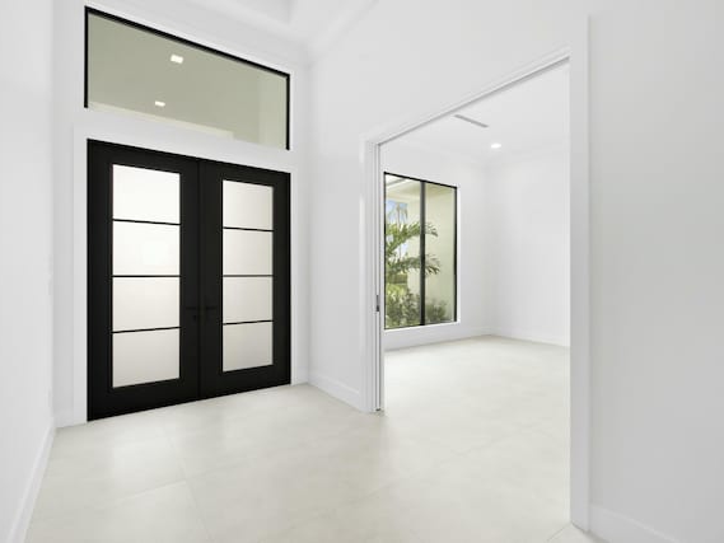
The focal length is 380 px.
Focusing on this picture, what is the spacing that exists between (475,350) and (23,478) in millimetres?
5075

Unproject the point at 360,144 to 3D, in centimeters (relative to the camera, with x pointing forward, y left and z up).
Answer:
(338, 1, 112)

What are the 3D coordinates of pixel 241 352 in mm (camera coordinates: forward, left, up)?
(3870, 1189, -806)

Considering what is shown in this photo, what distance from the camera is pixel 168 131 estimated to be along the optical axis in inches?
137

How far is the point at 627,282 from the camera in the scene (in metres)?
1.65

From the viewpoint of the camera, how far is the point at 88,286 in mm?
3185

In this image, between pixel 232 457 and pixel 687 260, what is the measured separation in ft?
8.82

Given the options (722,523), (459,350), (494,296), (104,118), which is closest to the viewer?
(722,523)

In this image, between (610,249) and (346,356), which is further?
(346,356)

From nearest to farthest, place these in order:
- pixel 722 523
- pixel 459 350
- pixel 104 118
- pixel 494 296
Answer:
pixel 722 523, pixel 104 118, pixel 459 350, pixel 494 296

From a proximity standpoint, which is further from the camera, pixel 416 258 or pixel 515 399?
pixel 416 258

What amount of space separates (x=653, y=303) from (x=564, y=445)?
1523 mm

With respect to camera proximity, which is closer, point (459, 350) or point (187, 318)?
point (187, 318)

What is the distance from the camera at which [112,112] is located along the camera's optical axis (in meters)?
3.30

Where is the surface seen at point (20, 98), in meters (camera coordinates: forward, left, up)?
(2.03, 1.72, 0.88)

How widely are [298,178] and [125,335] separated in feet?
7.12

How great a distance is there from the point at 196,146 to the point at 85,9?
4.13ft

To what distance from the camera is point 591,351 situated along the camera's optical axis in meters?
1.76

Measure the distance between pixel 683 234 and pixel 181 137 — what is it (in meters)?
3.71

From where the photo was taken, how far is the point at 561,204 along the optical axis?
613 centimetres

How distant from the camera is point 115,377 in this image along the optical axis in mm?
3314

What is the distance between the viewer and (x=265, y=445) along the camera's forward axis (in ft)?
8.81

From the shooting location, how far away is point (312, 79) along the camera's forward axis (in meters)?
4.15
